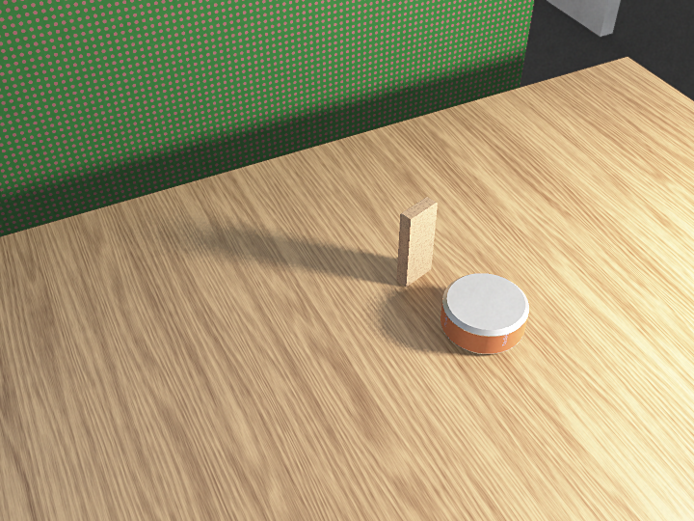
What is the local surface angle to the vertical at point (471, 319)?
90 deg
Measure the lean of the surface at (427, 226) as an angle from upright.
0 deg
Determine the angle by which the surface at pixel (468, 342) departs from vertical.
0 deg
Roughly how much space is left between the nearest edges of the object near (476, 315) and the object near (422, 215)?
47mm
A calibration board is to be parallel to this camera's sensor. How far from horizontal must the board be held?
46 deg
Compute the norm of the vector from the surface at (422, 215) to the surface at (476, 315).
113mm
